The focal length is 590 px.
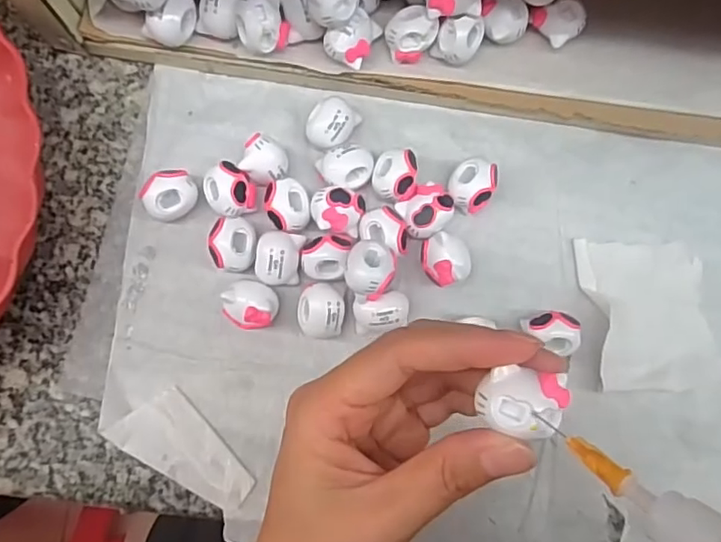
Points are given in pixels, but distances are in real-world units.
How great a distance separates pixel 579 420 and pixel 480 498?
2.39 inches

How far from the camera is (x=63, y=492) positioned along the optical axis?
0.896ft

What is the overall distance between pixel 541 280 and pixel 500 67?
105 millimetres

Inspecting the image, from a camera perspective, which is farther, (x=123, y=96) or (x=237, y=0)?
(x=123, y=96)

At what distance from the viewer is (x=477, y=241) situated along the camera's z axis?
291mm

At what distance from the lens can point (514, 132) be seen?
11.76 inches

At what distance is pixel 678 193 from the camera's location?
0.297m

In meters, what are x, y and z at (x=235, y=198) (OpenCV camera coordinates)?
(-0.057, -0.033, 0.270)

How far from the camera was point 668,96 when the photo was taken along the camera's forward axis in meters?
0.288

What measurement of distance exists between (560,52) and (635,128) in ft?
0.172

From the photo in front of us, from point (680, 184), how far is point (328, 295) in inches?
7.41

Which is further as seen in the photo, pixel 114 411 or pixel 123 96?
pixel 123 96

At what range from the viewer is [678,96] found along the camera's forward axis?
0.289 m

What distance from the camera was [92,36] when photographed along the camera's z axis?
11.14 inches

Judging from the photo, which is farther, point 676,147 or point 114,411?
point 676,147

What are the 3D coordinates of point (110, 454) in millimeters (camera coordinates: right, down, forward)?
(-117, 86, 275)

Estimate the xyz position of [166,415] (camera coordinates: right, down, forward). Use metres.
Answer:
(-0.089, 0.066, 0.270)

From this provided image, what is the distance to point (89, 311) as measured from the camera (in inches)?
11.15

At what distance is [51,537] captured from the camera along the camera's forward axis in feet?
3.149

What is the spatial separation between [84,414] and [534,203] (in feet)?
0.787

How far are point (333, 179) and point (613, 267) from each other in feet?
0.470
